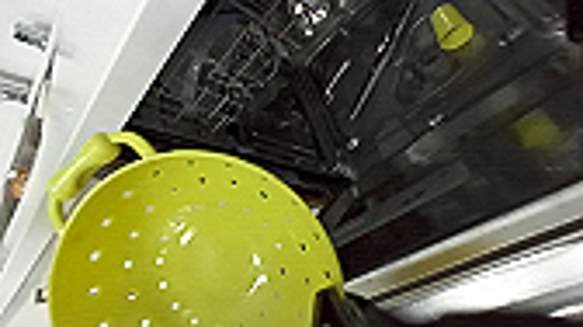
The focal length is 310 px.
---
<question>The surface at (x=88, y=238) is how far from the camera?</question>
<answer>The depth at the surface at (x=88, y=238) is 15.2 centimetres.</answer>
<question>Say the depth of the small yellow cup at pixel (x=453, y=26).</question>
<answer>Looking through the camera, the small yellow cup at pixel (x=453, y=26) is about 67.2 centimetres away.</answer>
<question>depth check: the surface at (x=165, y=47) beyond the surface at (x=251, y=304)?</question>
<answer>Yes</answer>
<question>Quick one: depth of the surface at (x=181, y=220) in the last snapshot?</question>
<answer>The distance from the camera to the surface at (x=181, y=220) in the last snapshot is 17.0 centimetres.</answer>
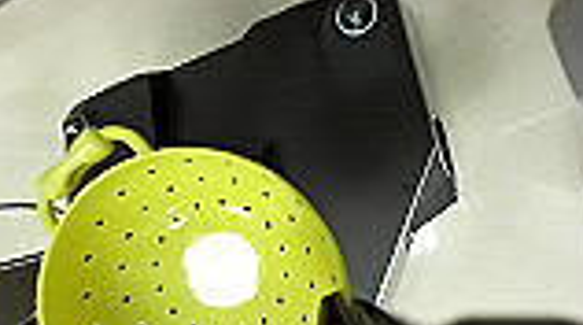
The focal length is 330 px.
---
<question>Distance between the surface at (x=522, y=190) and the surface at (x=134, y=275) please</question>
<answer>The distance separating the surface at (x=522, y=190) and the surface at (x=134, y=275) is roughly 69.7 centimetres.</answer>
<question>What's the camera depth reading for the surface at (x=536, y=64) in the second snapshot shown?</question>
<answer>From where the picture was taken, the surface at (x=536, y=64) in the second snapshot shown is about 61.7 centimetres away.</answer>
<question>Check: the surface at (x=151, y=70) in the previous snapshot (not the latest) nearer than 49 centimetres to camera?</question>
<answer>Yes</answer>
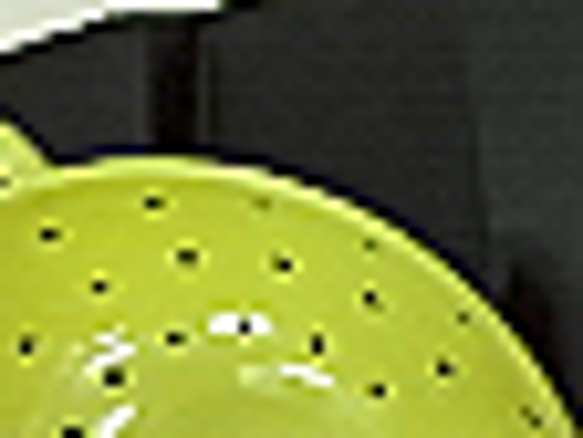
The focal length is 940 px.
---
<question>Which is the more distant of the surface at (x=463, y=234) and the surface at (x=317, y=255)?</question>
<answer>Of the surface at (x=463, y=234) and the surface at (x=317, y=255), the one farther from the camera is the surface at (x=463, y=234).</answer>
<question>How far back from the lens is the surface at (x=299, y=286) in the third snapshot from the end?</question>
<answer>From where the picture was taken, the surface at (x=299, y=286) in the third snapshot from the end is about 15.7 centimetres away.</answer>
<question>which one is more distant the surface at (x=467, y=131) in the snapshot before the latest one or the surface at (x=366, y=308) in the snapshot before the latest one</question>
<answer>Comparing the surface at (x=467, y=131) in the snapshot before the latest one with the surface at (x=366, y=308) in the snapshot before the latest one, the object at greater depth is the surface at (x=467, y=131) in the snapshot before the latest one.</answer>
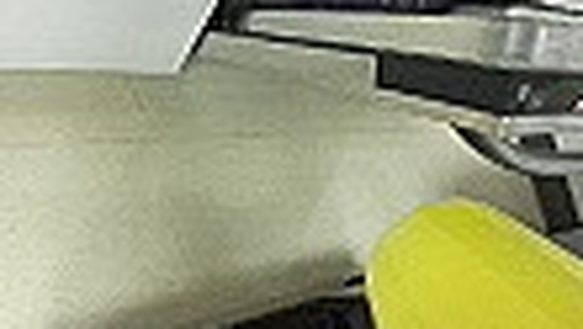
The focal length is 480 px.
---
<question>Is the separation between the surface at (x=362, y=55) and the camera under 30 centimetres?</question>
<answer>No</answer>
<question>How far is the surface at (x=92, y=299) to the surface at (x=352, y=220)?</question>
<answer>The distance from the surface at (x=92, y=299) to the surface at (x=352, y=220) is 57.2 centimetres.</answer>
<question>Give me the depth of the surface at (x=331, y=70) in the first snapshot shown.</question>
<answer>The surface at (x=331, y=70) in the first snapshot shown has a depth from the camera of 92.3 centimetres.</answer>
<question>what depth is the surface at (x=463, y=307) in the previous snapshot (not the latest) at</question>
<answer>The surface at (x=463, y=307) in the previous snapshot (not the latest) appears at a camera distance of 14.0 centimetres.</answer>
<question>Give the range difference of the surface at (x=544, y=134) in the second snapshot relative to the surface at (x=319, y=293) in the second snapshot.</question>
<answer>Behind the surface at (x=319, y=293) in the second snapshot, at a greater camera distance, sits the surface at (x=544, y=134) in the second snapshot, by 46.2 centimetres.</answer>
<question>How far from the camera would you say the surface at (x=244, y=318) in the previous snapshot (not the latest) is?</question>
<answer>The surface at (x=244, y=318) in the previous snapshot (not the latest) sits 15.7 centimetres from the camera.</answer>
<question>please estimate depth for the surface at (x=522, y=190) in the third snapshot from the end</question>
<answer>The surface at (x=522, y=190) in the third snapshot from the end appears at a camera distance of 62.8 centimetres.</answer>
